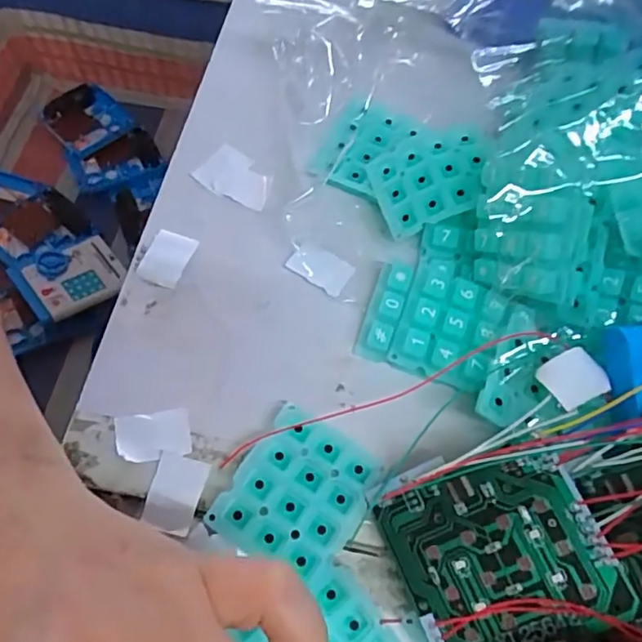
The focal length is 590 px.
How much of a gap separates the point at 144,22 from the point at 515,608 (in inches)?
43.27

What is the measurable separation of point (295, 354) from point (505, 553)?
0.391ft

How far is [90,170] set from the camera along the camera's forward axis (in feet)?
3.579

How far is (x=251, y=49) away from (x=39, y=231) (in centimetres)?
84.5

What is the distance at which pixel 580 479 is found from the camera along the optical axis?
21.5cm

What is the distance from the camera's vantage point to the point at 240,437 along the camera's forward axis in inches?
9.82

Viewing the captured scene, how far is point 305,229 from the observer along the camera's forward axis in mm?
295

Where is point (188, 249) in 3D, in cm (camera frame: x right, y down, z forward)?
(-6.5, -3.5, 28.6)

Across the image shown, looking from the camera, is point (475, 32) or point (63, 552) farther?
point (475, 32)

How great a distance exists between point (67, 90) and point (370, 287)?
1.111 meters

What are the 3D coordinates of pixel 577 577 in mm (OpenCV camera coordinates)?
(89, 89, 203)

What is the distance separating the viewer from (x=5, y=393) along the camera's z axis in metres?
0.191

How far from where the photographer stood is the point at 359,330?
0.275 metres

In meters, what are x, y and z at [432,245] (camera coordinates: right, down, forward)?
(0.054, -0.037, 0.285)

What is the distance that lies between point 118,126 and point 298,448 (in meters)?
1.042

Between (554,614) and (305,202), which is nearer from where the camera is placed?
(554,614)

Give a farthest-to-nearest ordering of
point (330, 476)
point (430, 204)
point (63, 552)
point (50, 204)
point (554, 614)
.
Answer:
1. point (50, 204)
2. point (430, 204)
3. point (330, 476)
4. point (554, 614)
5. point (63, 552)

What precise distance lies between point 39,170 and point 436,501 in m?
1.046

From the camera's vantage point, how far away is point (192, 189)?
303 millimetres

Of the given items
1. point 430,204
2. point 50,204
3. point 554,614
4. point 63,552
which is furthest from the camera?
point 50,204

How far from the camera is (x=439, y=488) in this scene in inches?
8.87

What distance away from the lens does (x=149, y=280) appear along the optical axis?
0.906 feet
